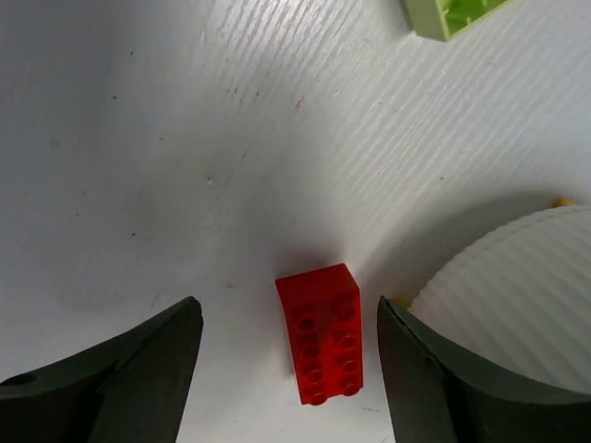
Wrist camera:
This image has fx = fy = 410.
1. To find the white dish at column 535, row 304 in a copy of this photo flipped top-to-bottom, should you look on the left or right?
Right
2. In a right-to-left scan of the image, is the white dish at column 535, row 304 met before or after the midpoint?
Before
